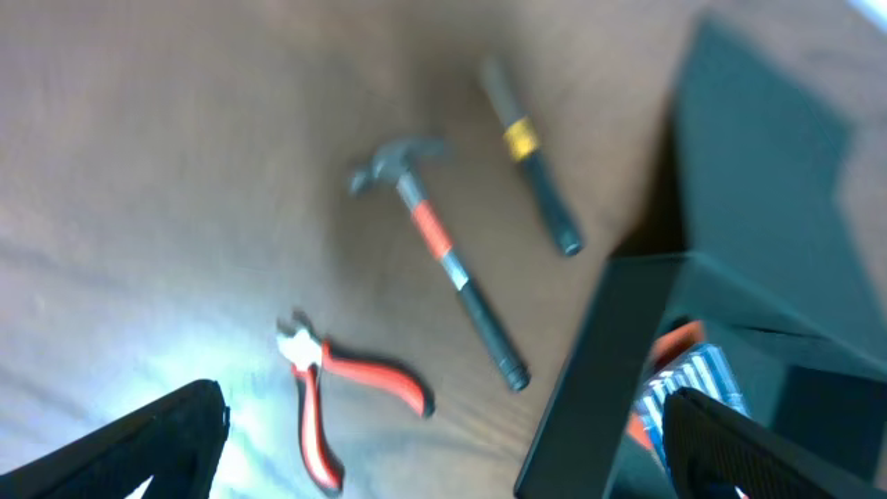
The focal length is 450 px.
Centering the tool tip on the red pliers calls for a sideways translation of 81 millimetres to the left.
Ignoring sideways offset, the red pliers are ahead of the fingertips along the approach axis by 145 millimetres.
